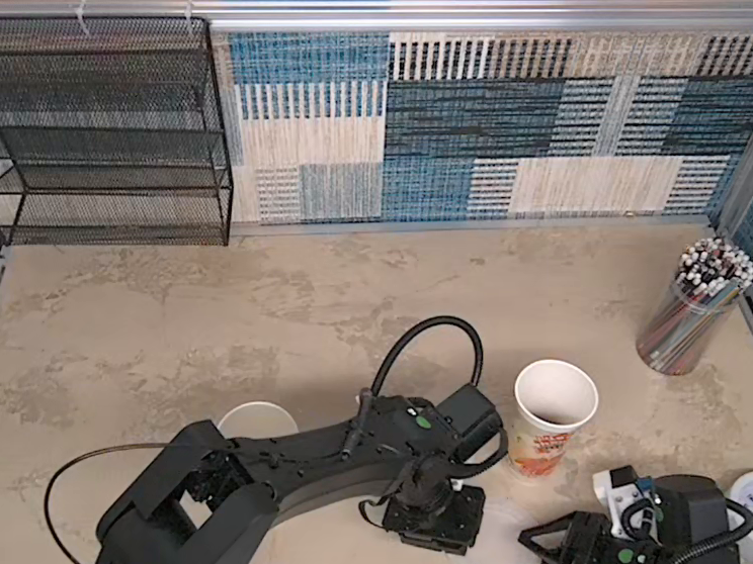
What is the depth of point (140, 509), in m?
0.54
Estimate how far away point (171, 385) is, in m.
1.05
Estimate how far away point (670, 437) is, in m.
1.00
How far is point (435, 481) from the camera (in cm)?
71.5
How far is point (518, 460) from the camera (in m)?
0.92
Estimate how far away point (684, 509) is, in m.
0.72
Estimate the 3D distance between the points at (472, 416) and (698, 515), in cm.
22.1
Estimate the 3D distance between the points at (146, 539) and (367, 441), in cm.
19.9
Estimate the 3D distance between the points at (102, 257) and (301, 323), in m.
0.34
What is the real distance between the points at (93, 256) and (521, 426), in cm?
71.3
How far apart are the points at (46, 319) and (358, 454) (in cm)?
67.9
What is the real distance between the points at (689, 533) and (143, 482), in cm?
49.7
